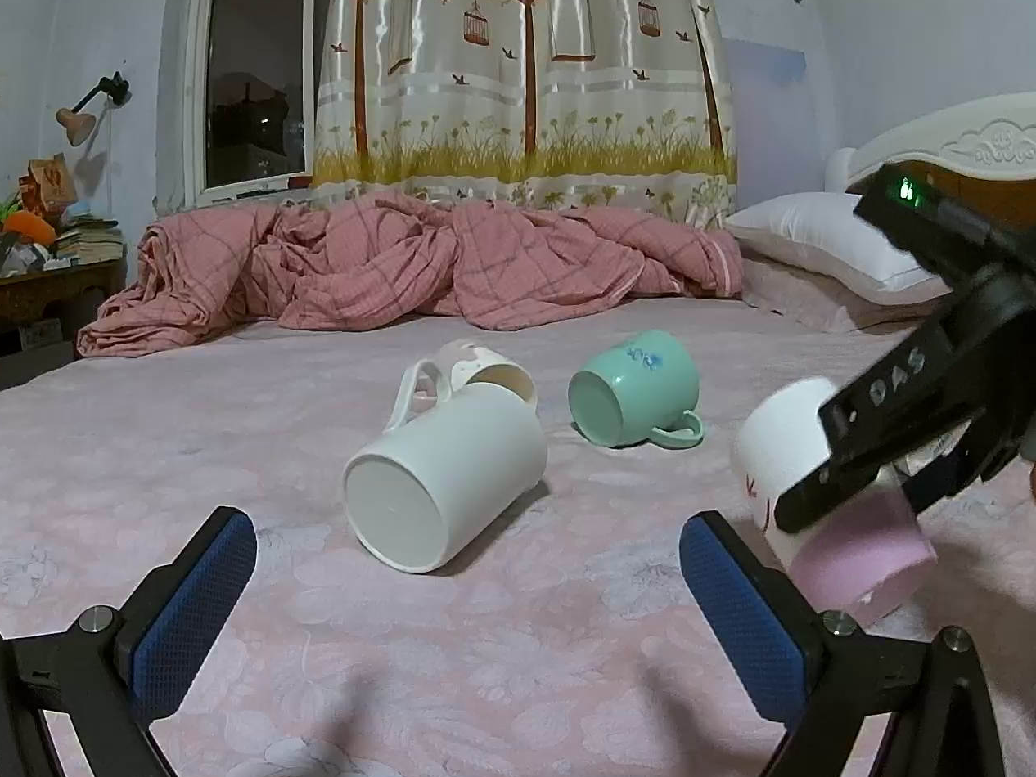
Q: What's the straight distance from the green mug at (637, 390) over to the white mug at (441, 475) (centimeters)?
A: 21.1 centimeters
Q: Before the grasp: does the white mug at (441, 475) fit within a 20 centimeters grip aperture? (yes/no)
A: Yes
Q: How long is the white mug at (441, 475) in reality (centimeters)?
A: 12.9 centimeters
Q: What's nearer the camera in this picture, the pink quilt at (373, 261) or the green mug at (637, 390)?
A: The green mug
